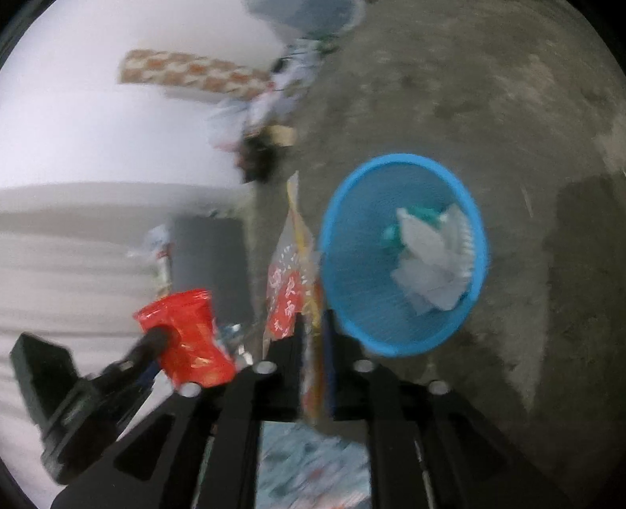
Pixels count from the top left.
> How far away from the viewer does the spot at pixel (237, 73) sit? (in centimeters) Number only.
83
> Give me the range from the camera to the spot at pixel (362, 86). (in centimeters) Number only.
57
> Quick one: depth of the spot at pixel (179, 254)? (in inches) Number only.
40
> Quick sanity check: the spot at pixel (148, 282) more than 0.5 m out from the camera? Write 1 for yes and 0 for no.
1
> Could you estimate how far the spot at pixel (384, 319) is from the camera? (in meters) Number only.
0.34
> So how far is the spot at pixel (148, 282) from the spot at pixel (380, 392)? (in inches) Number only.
58
